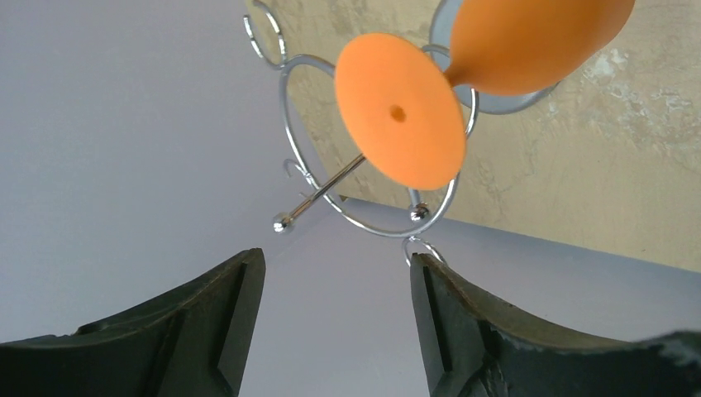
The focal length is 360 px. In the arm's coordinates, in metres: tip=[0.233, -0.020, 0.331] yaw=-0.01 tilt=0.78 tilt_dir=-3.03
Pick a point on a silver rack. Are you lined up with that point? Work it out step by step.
Silver rack: pixel (422, 217)
Where the gripper would land, going straight down: (417, 189)
Error right in the picture ≈ 0.001 m
Error up in the picture ≈ -0.033 m
Picture right, in the arm's axes = (cos(yaw), sin(yaw)) = (cos(-0.01), sin(-0.01)) = (1.000, -0.010)
Picture up, in the arm's axes = (-sin(yaw), cos(yaw)) = (0.010, 1.000)
Move = error right × picture right + error up × picture up = 0.001 × (1.000, -0.010) + (-0.033) × (0.010, 1.000) = (0.001, -0.033) m
New position = tip + move = (0.233, -0.020) + (0.001, -0.033) = (0.234, -0.053) m
Length of the move = √(0.001² + (-0.033)²) = 0.033 m
Lined up (within 0.02 m)? 0.033 ≥ 0.02, so no
